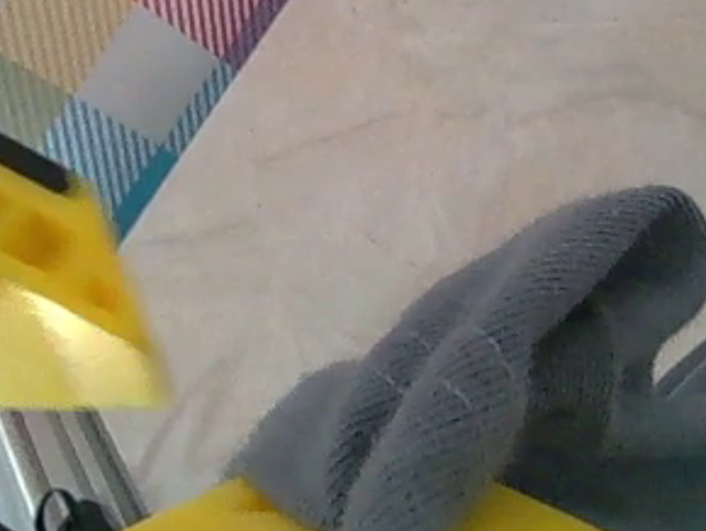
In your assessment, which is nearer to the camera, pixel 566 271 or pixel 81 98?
pixel 566 271

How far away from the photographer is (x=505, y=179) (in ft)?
1.619

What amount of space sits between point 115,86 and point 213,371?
10.25 inches

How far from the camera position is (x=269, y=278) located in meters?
0.593

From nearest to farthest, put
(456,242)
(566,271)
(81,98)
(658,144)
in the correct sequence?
(566,271) < (658,144) < (456,242) < (81,98)

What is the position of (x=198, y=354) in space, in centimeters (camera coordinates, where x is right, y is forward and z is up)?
(-9.7, 61.2, -5.4)

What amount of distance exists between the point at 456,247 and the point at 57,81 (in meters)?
0.365

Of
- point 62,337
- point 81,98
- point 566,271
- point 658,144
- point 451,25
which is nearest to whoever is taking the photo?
point 566,271

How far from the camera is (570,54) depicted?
19.46 inches

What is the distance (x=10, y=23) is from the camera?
664 mm

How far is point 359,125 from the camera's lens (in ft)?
1.935

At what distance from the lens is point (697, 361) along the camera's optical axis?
0.351 metres

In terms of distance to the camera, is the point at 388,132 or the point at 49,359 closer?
the point at 49,359

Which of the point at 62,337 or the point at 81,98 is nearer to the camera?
the point at 62,337

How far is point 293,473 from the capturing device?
0.264 feet

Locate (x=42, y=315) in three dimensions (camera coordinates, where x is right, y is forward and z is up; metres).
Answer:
(-0.049, 0.152, -0.008)

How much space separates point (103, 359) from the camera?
0.154 meters

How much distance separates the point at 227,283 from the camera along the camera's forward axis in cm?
61.8

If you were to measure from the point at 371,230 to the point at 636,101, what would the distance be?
0.547 ft

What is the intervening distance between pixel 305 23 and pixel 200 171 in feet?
0.433

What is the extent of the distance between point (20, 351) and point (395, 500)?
0.108 m

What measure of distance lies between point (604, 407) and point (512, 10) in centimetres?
47.1

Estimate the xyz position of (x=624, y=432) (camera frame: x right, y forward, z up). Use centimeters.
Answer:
(2.9, 10.4, -1.7)
